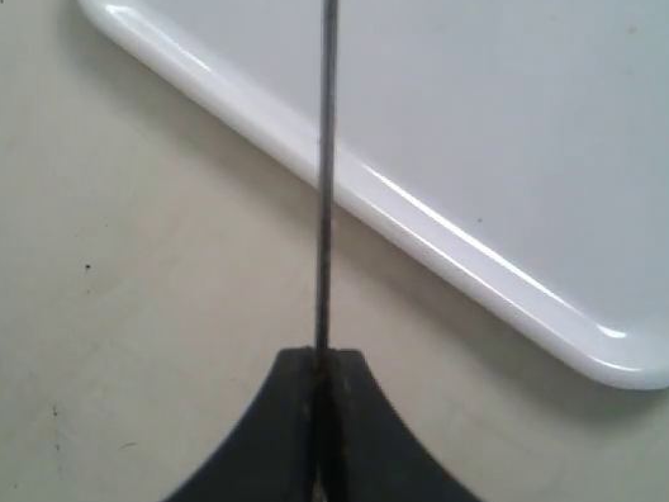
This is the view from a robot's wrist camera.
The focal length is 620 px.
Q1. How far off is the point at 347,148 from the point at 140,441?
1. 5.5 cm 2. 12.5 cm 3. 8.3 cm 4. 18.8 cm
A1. 2

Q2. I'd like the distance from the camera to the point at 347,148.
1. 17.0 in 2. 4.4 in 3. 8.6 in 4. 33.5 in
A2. 3

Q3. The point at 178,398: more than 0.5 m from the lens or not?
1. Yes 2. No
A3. 2

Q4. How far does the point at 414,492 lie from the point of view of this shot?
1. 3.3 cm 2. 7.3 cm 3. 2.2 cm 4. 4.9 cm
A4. 2

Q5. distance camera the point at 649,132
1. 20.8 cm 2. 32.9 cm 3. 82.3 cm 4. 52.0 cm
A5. 1

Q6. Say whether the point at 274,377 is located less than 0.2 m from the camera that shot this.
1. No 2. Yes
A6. 2

